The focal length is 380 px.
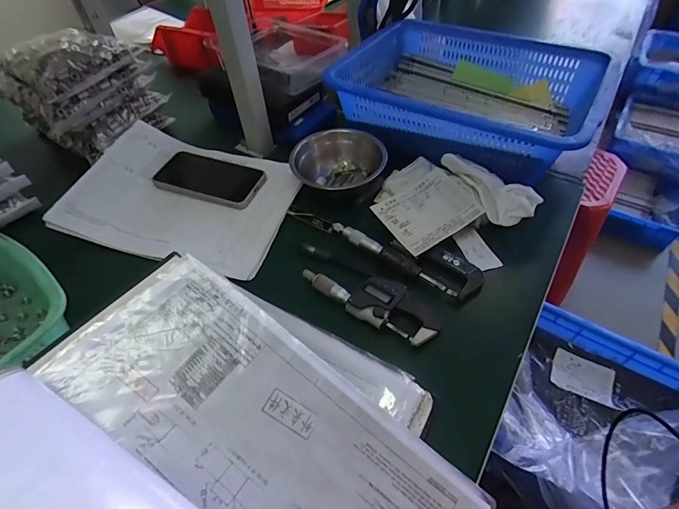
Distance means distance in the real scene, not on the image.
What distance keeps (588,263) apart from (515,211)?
1.014 meters

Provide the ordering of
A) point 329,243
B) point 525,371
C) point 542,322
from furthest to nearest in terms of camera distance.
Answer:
1. point 542,322
2. point 525,371
3. point 329,243

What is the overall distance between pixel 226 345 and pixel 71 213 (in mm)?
359

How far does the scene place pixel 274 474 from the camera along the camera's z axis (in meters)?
0.258

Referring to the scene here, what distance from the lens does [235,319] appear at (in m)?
0.304

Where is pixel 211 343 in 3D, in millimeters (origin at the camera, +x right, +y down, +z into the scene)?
(-98, 68, 288)

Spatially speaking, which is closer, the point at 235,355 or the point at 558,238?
the point at 235,355

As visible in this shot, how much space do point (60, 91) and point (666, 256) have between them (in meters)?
1.620

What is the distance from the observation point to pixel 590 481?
0.538 m

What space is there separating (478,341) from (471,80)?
16.23 inches

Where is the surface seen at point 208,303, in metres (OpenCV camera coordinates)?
(-0.106, 0.039, 0.304)

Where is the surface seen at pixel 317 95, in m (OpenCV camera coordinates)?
(-0.035, -0.250, 0.596)

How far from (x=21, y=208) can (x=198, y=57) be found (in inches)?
16.63

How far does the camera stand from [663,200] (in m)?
1.293

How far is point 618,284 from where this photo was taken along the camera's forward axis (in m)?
1.239

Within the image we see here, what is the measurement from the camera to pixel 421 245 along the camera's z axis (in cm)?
43.7

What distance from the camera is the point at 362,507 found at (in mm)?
260

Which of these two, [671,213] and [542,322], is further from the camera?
[671,213]

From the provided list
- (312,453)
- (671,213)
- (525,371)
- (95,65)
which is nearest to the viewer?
(312,453)

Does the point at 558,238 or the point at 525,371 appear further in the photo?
the point at 525,371

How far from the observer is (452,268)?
42.5 centimetres

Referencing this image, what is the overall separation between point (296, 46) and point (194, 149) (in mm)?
324

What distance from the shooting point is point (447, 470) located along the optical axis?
28.1 centimetres
